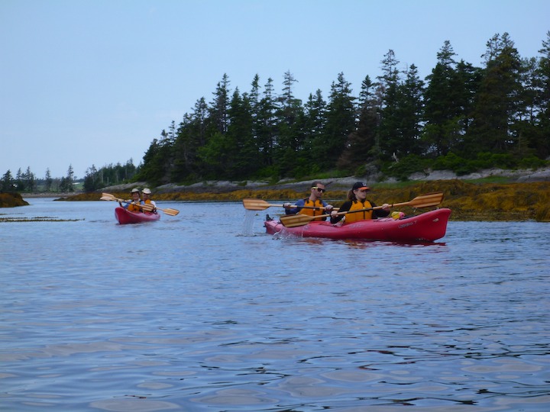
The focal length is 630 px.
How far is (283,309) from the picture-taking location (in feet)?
23.7

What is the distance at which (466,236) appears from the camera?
17.5m

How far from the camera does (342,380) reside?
4.36 meters

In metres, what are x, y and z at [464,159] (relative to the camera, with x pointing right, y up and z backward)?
(16.62, 4.11, -55.25)

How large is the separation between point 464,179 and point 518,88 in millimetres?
14126

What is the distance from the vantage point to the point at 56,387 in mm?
4289

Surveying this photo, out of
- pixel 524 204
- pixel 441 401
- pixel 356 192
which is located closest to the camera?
pixel 441 401

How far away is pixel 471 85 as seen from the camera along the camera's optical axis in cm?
6538

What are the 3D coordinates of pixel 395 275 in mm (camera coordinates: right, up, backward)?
(1920, -1103, -10070)

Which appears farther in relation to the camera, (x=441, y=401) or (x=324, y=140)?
(x=324, y=140)

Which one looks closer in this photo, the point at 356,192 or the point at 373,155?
the point at 356,192

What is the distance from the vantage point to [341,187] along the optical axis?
64.3m

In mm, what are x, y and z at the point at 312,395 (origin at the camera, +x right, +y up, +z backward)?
(241, -1208, -4016)

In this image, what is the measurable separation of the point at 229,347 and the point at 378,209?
40.2 feet

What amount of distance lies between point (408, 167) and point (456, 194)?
91.2 ft

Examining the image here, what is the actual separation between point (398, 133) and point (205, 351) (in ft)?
214

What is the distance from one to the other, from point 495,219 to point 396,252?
10345 mm

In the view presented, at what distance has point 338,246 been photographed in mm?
15500

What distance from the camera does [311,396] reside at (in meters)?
4.00

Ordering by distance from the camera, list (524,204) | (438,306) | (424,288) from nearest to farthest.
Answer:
(438,306), (424,288), (524,204)

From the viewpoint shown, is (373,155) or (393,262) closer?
(393,262)

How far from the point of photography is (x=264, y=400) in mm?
3910

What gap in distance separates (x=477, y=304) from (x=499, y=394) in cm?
351
